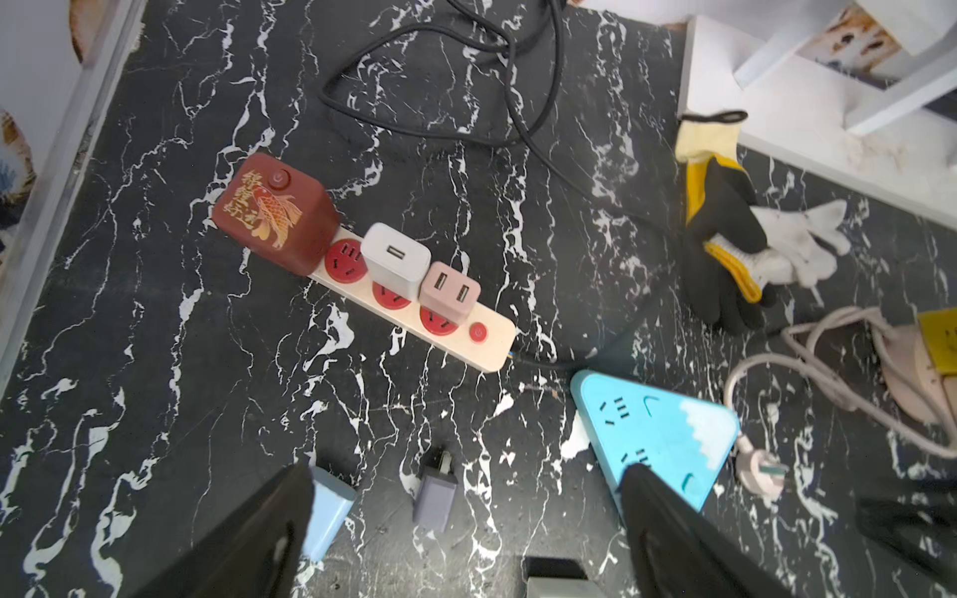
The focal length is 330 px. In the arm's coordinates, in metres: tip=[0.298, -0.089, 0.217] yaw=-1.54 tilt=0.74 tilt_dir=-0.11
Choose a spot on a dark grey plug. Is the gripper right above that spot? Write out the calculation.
Dark grey plug: pixel (436, 491)
Going straight down, the gripper lands at: (438, 420)
Gap right in the image ≈ -0.001 m
Gap up in the image ≈ -0.046 m
Image right, in the arm's axes = (cos(yaw), sin(yaw)) = (cos(-1.54), sin(-1.54)) = (0.031, -1.000)
Image up, in the arm's axes = (-sin(yaw), cos(yaw)) = (1.000, 0.031)
Move = gap right × image right + gap up × image up = -0.001 × (0.031, -1.000) + (-0.046) × (1.000, 0.031) = (-0.046, 0.000) m
Target = tip + move = (0.298, -0.089) + (-0.046, 0.000) = (0.252, -0.089) m
Length of the move = √((-0.046)² + 0.000²) = 0.046 m
Lined up (within 0.02 m)? 0.046 ≥ 0.02, so no
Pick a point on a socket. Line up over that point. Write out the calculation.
Socket: pixel (486, 354)
Going straight down, the gripper lands at: (438, 420)
Gap right in the image ≈ 0.039 m
Gap up in the image ≈ 0.051 m
Image right, in the arm's axes = (cos(yaw), sin(yaw)) = (cos(-1.54), sin(-1.54)) = (0.031, -1.000)
Image up, in the arm's axes = (-sin(yaw), cos(yaw)) = (1.000, 0.031)
Move = gap right × image right + gap up × image up = 0.039 × (0.031, -1.000) + 0.051 × (1.000, 0.031) = (0.052, -0.037) m
Target = tip + move = (0.298, -0.089) + (0.052, -0.037) = (0.350, -0.126) m
Length of the move = √(0.052² + (-0.037)²) = 0.064 m
Lined up before the move (within 0.02 m)? 0.064 ≥ 0.02, so no
